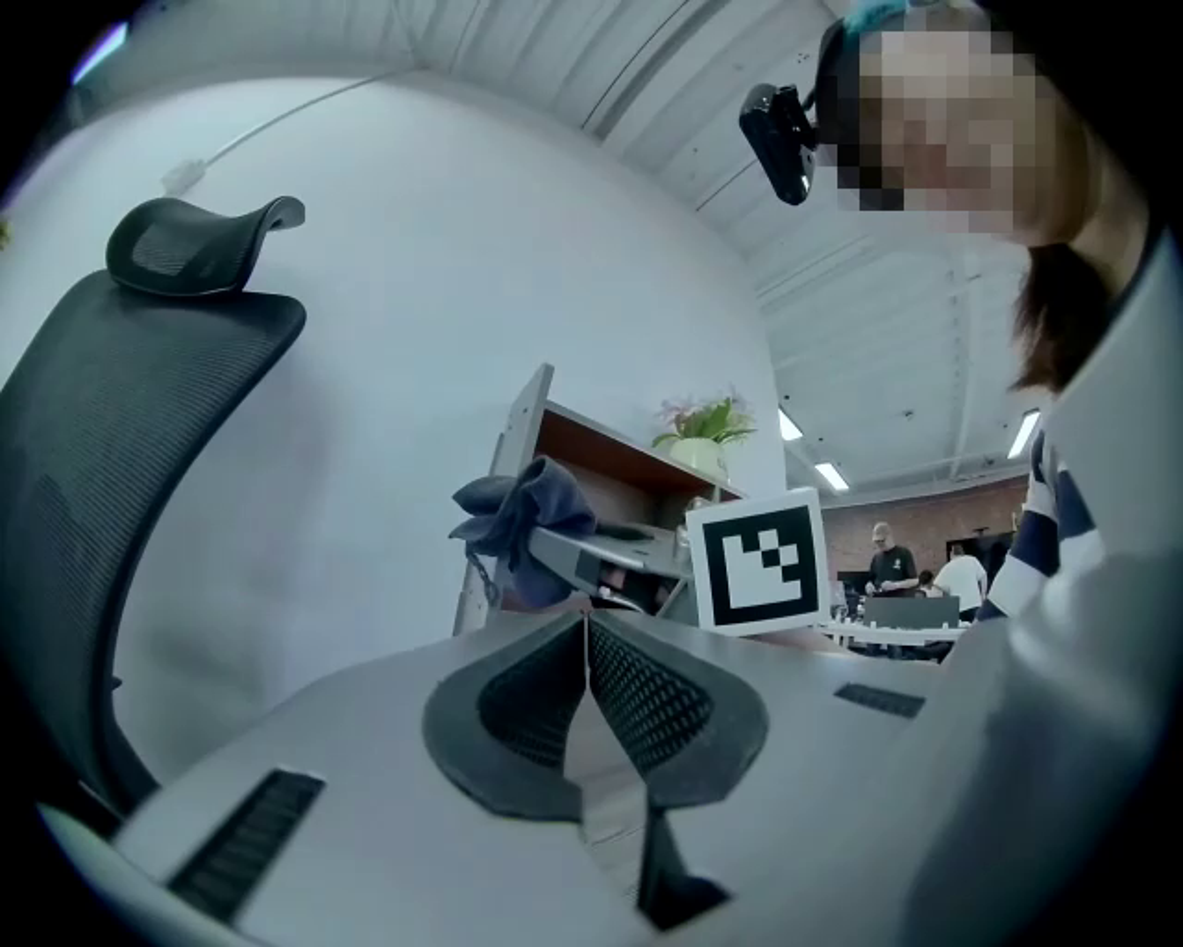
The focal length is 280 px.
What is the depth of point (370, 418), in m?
0.315
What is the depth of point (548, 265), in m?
0.534
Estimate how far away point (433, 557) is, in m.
0.328
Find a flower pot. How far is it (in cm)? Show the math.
Pixel: (695, 452)
Endpoints: (675, 441), (725, 466)
Span in pixels = sqrt((725 - 675)^2 + (466 - 441)^2) = 56 px
True span ≈ 9.9 cm
Depth = focal length * true span / span in pixels = 280 * 9.9 / 56 = 49.5 cm
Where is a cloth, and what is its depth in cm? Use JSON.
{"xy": [507, 507], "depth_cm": 19.2}
